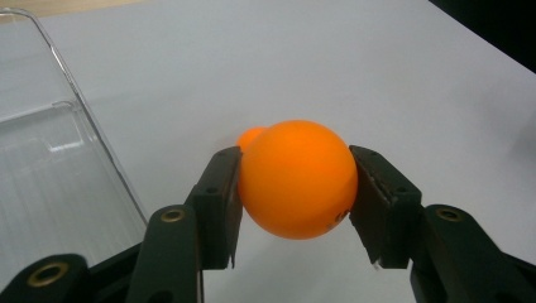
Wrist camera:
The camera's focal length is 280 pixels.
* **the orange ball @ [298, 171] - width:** 1.3 inches
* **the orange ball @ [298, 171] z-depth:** 2.7 inches
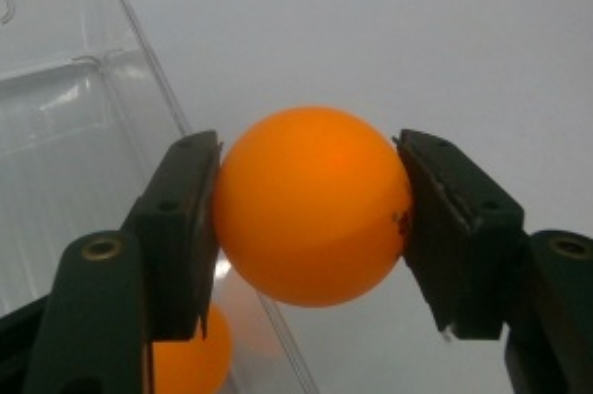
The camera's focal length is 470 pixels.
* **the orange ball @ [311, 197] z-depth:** 3.2 inches
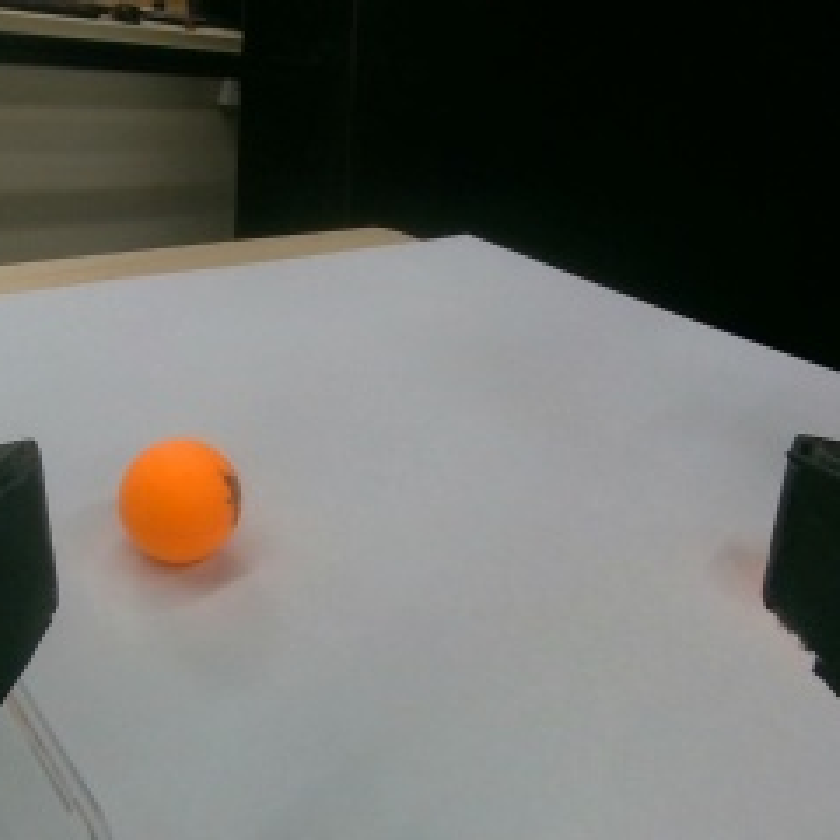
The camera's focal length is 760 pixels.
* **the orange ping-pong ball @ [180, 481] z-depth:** 9.3 inches
